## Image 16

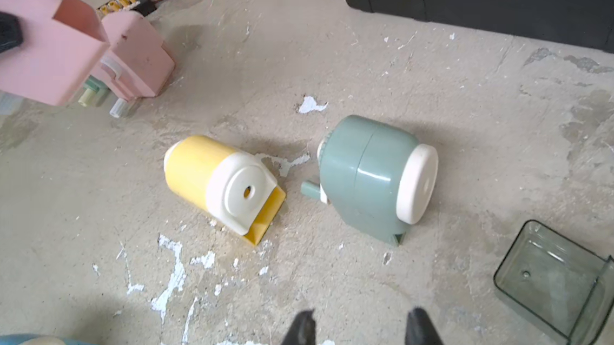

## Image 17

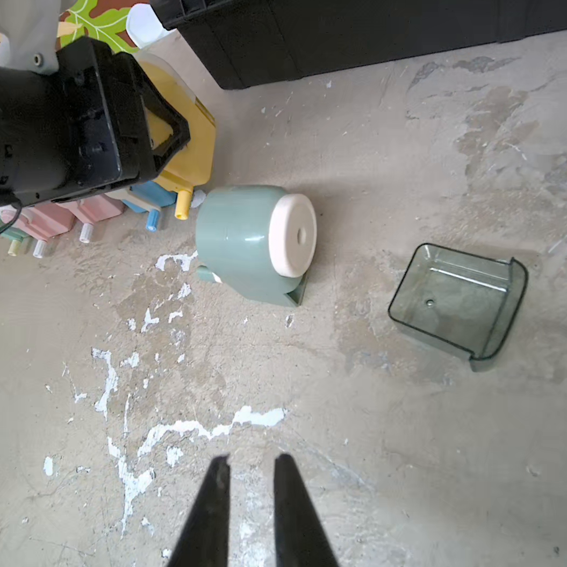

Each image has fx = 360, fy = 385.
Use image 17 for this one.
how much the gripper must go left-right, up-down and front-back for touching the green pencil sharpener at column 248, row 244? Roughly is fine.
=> left 0 cm / up 0 cm / forward 14 cm
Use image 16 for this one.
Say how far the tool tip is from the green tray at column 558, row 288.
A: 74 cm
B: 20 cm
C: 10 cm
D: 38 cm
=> B: 20 cm
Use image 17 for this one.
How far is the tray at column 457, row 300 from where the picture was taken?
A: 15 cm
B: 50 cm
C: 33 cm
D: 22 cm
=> D: 22 cm
